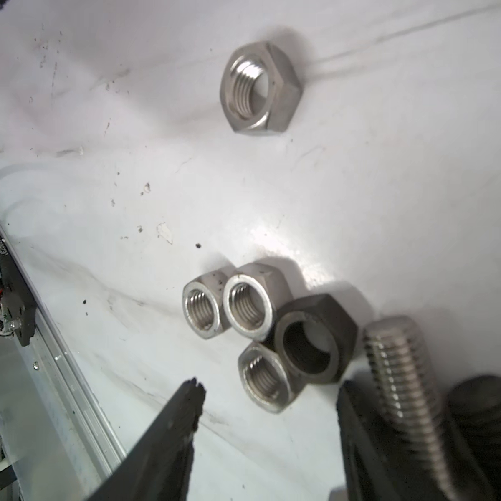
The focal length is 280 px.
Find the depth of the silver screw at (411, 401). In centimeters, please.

7.2

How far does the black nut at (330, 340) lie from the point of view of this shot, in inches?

3.3

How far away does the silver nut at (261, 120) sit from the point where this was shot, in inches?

3.4

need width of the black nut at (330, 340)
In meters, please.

0.025

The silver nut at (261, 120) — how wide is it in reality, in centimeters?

2.6

